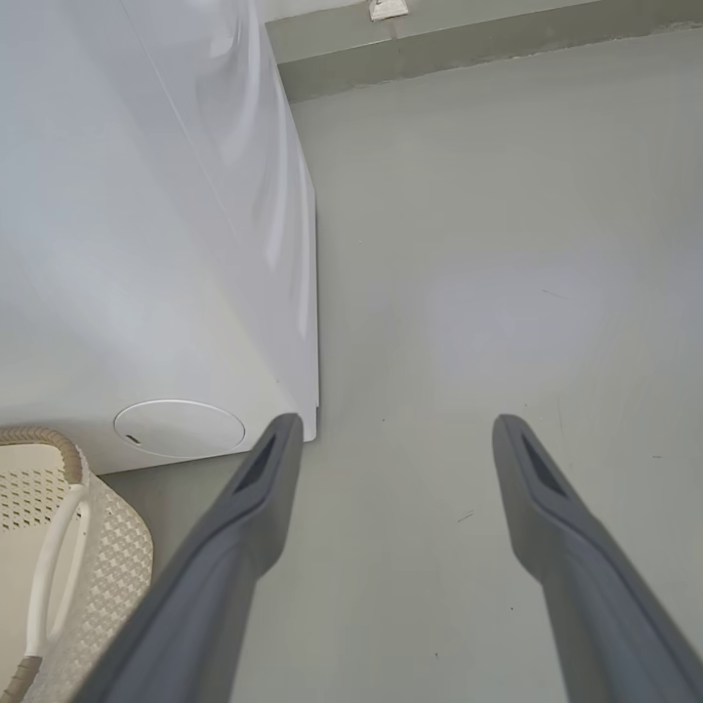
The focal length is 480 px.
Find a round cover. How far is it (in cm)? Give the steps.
Location: (180, 429)
Edge pixels: (113, 421), (244, 437)
Size in the image = sqrt((244 - 113)^2 + (437 - 421)^2) = 132 px
Physical size: about 10.5 cm
Depth = focal length * physical size / size in the image = 480 * 10.5 / 132 = 38.2 cm
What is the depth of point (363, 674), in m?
0.336
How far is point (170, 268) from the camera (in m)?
0.269
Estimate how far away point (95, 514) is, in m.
0.333
